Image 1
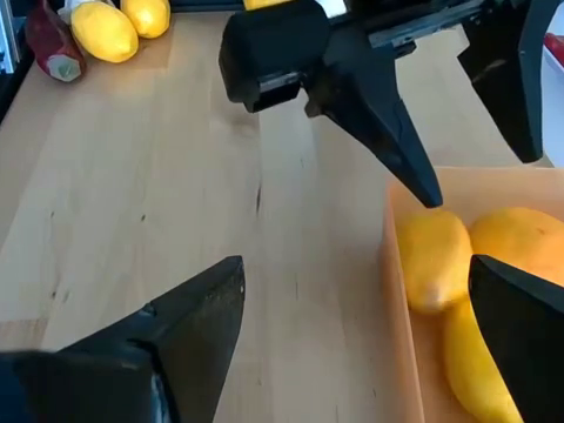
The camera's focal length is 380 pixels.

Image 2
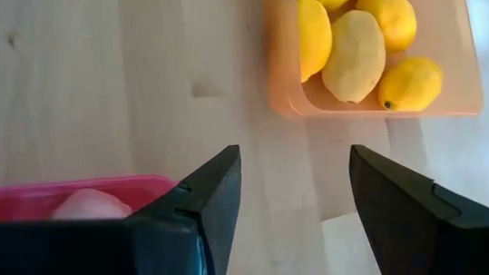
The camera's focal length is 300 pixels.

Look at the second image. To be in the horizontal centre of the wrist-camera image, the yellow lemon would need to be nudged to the left.
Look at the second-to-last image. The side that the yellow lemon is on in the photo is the left.
